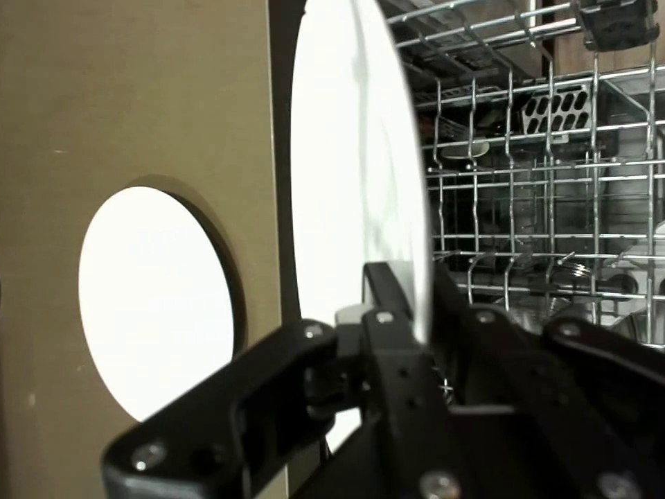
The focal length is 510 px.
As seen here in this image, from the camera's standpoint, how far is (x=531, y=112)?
56.6cm

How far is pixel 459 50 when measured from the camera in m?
0.503

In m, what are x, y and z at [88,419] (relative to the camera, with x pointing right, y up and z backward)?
(-0.255, -0.178, -0.523)

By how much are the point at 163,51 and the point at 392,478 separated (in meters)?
0.399

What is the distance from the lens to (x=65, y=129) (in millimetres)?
492

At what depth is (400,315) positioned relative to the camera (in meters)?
0.133

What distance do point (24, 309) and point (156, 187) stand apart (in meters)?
0.289

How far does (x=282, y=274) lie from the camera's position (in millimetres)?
354

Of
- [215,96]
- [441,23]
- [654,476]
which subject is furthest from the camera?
[441,23]

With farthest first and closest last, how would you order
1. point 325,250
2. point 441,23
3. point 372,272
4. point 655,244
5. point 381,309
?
point 655,244 > point 441,23 > point 325,250 > point 372,272 > point 381,309

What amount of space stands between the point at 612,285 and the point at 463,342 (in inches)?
17.95

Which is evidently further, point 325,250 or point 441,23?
point 441,23

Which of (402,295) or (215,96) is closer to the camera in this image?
(402,295)

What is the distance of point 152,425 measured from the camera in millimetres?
89

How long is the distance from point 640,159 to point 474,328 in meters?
0.486

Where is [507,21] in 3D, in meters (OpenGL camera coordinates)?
(0.147, 0.193, -0.434)

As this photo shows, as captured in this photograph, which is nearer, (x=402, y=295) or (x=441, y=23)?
(x=402, y=295)

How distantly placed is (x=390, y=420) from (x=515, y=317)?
20.58 inches

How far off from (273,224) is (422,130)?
0.342 m

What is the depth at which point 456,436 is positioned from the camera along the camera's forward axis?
8.0 cm

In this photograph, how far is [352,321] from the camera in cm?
13.6

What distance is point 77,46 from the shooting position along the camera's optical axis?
0.464 m

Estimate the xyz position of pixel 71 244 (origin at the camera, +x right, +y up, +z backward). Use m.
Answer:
(-0.264, 0.005, -0.505)
